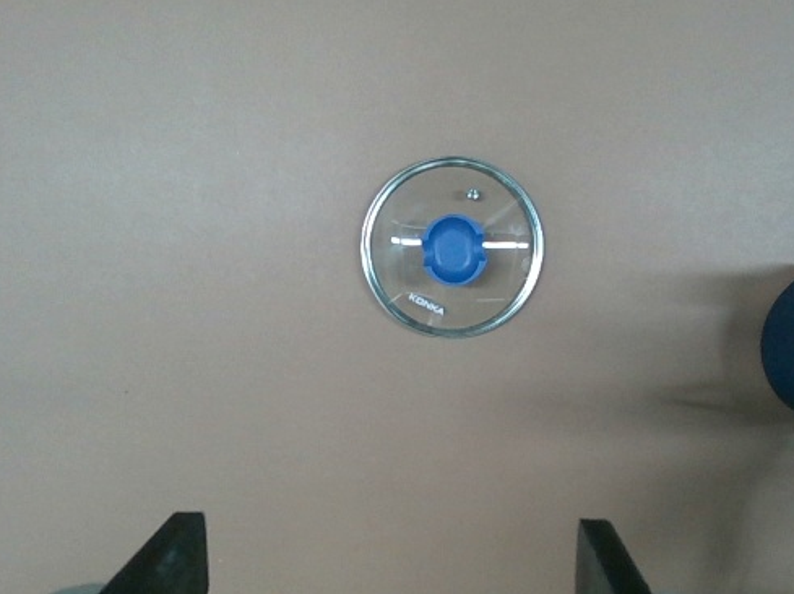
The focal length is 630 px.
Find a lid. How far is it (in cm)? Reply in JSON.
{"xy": [450, 229], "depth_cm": 55.1}
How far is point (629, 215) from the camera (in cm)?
60.6
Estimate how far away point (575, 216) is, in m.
0.606
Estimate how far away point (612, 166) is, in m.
0.601
